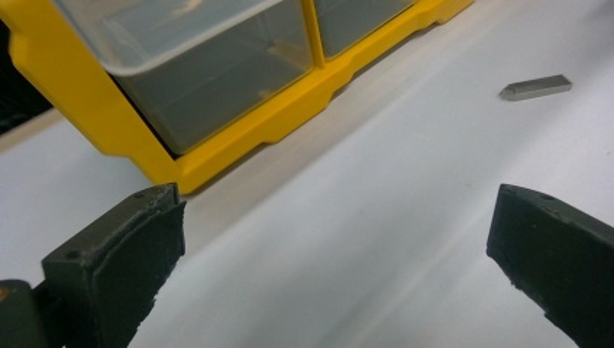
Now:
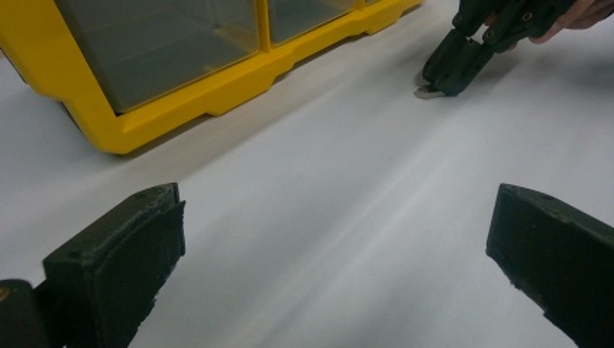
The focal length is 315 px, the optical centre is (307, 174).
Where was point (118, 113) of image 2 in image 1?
[176, 156]
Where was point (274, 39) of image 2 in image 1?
[328, 52]
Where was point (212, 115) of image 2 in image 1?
[268, 143]
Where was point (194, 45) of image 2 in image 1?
[245, 76]
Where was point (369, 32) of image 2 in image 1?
[441, 21]
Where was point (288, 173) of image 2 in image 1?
[350, 207]
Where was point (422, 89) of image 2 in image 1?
[509, 88]
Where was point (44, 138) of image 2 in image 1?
[123, 176]
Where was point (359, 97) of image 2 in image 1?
[431, 106]
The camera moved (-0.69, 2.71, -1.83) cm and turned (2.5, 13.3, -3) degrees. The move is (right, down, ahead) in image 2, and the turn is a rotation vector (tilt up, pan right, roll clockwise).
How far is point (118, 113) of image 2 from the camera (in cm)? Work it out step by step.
Same point in image 1: (176, 156)
Lens distortion: small
Without the rotation = (176, 156) rotated by (-2.5, -13.3, 3) degrees = (81, 158)
Parallax in y = 158 − 113 = 45 px
Pixels from centre = 158 − 174 = -16 px
Depth = (focal length × move down − pixels from centre × move ahead) / parallax = (315 × 2.71 − (-16) × (-1.83)) / 45 = (853.65 − 29.28) / 45 = 824.37 / 45 = 18.3 cm
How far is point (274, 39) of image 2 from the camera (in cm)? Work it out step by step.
Same point in image 1: (328, 52)
Lens distortion: small
Without the rotation = (328, 52) rotated by (-2.5, -13.3, 3) degrees = (261, 66)
Parallax in y = 66 − 39 = 27 px
Pixels from centre = 66 − 174 = -108 px
Depth = (focal length × move down − pixels from centre × move ahead) / parallax = (315 × 2.71 − (-108) × (-1.83)) / 27 = (853.65 − 197.64) / 27 = 656.01 / 27 = 24.3 cm
